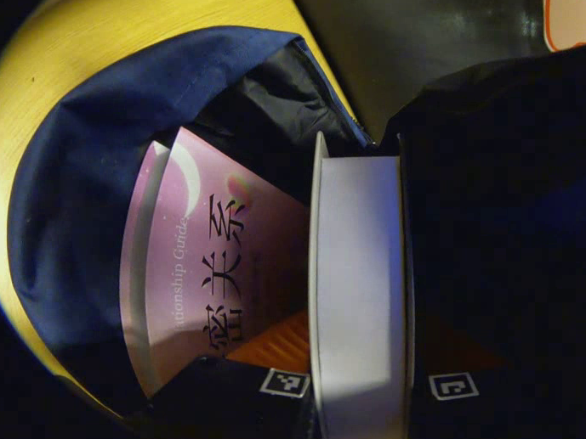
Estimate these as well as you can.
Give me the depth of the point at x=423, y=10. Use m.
approx. 0.205m
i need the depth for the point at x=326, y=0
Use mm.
approx. 240mm
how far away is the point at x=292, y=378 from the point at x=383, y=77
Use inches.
approx. 15.9in
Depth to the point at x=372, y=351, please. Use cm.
approx. 7.6cm
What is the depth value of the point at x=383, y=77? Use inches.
approx. 12.8in
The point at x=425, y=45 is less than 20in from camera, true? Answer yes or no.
yes
